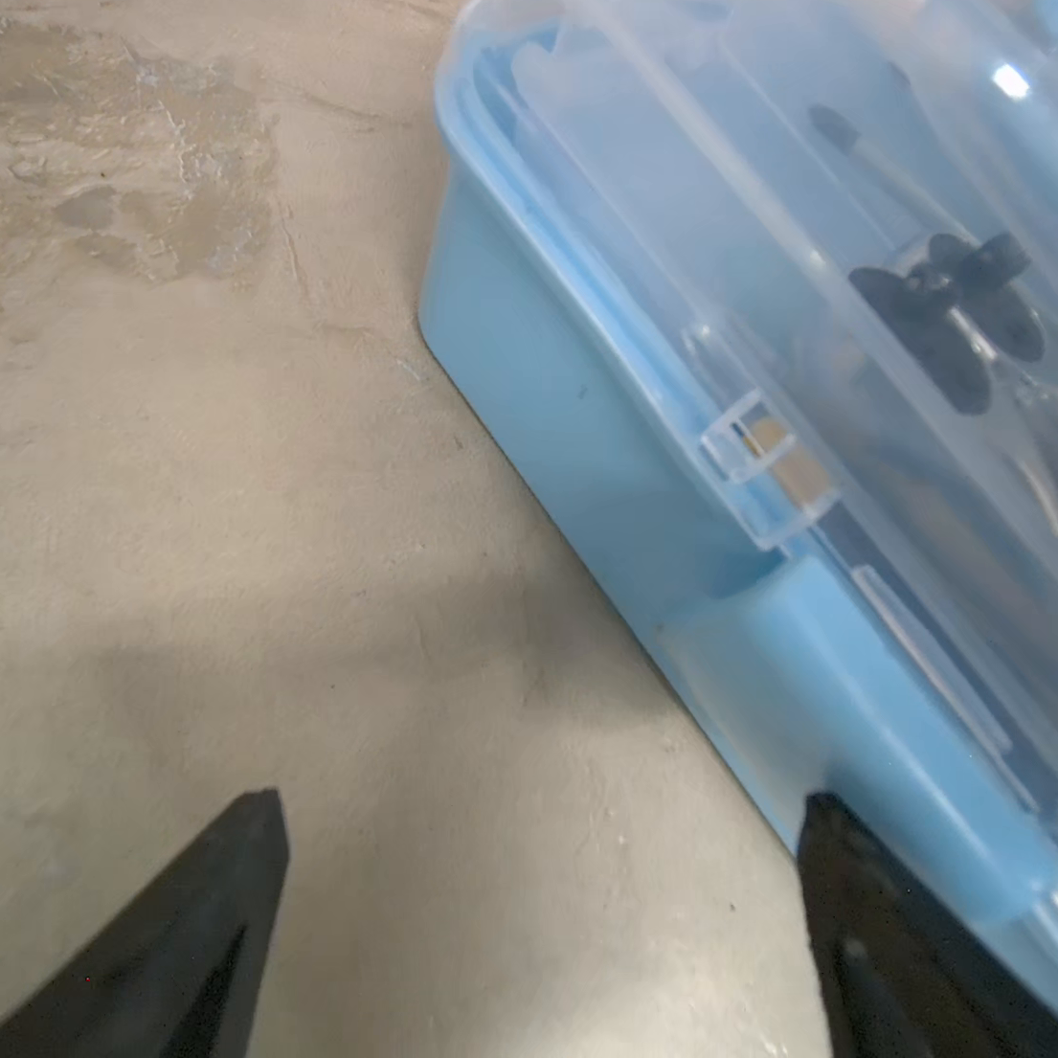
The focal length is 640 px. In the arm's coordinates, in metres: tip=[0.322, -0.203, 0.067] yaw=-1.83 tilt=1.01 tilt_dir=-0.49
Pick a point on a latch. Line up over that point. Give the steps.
Latch: at (771, 467)
Going straight down, the gripper lands at: (450, 841)
Gap right in the picture ~ 0.031 m
Gap up in the picture ~ 0.048 m
Picture right, in the arm's axes = (cos(yaw), sin(yaw)) = (cos(-1.83), sin(-1.83)) = (-0.256, -0.967)
Picture up, in the arm's axes = (-sin(yaw), cos(yaw)) = (0.967, -0.256)
Move = gap right * picture right + gap up * picture up = 0.031 * (-0.256, -0.967) + 0.048 * (0.967, -0.256) = (0.038, -0.042) m
Goal = tip + move = (0.322, -0.203) + (0.038, -0.042) = (0.360, -0.245) m
Distance to move = sqrt(0.038**2 + (-0.042)**2) = 0.057 m
Lined up before moving (within 0.02 m)? 0.057 >= 0.02, so no
